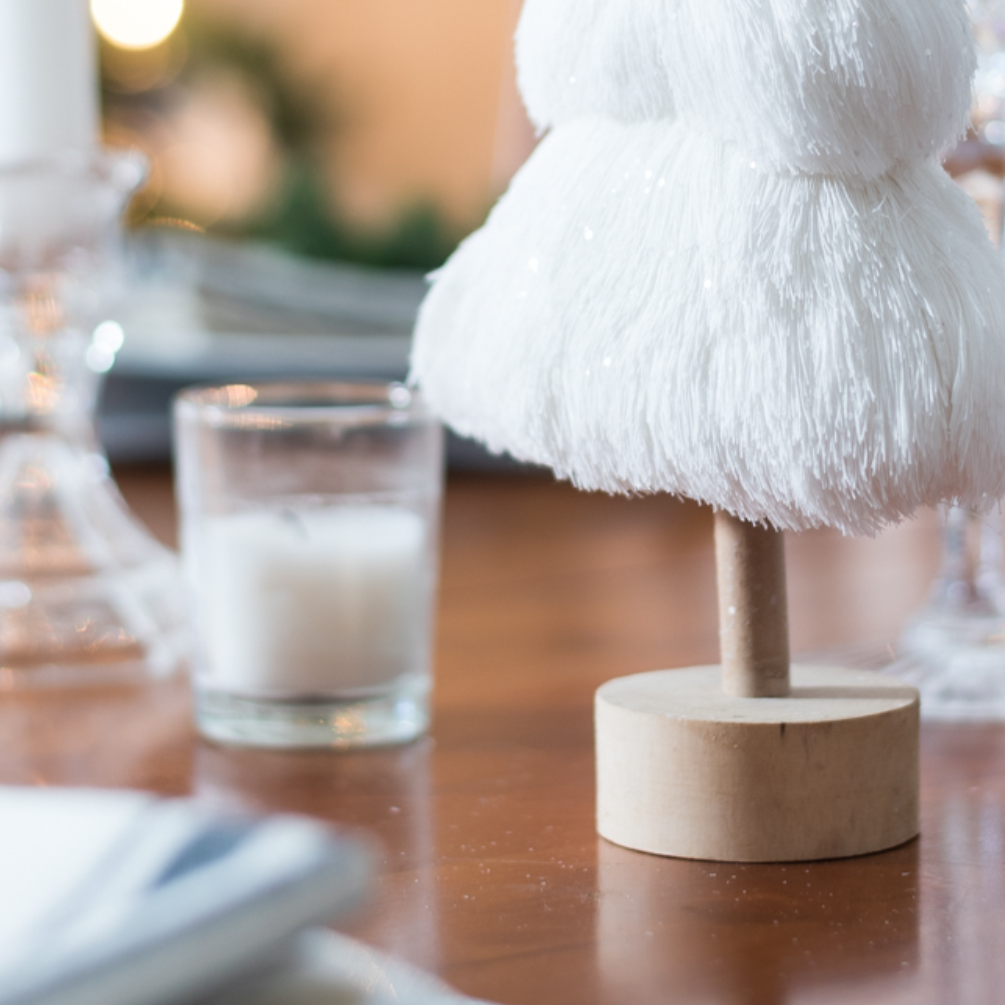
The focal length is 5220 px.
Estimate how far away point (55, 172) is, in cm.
91.3
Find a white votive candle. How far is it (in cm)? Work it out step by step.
Pixel: (311, 599)
Endpoints: (194, 605), (433, 588)
Size in the image = √((433 - 194)² + (605 - 588)²) = 240 px
True size ≈ 3.9 cm
Distance = focal length · true size / size in the image = 5220 · 3.9 / 240 = 84.8 cm
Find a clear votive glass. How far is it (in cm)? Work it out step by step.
Pixel: (308, 558)
Endpoints: (299, 382), (321, 743)
Size in the image = √((321 - 299)² + (743 - 382)²) = 362 px
True size ≈ 5.9 cm
Distance = focal length · true size / size in the image = 5220 · 5.9 / 362 = 85.1 cm
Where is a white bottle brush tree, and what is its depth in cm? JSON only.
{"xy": [747, 71], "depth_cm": 74.5}
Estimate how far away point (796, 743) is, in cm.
75.8
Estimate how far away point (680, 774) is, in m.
0.762
